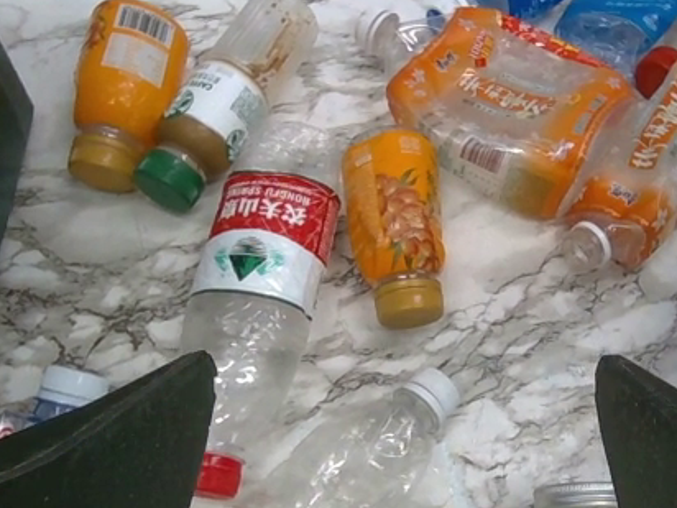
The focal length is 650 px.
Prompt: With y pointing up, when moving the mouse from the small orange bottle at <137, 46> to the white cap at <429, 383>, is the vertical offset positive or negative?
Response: Negative

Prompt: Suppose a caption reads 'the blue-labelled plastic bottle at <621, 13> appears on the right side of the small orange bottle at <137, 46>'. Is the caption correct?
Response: Yes

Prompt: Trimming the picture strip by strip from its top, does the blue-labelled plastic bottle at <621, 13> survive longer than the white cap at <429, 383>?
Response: No

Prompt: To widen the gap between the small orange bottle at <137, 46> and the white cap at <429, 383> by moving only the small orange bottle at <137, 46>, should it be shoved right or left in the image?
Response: Left

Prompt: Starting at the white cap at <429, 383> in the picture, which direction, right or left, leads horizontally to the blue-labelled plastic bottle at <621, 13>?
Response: Right

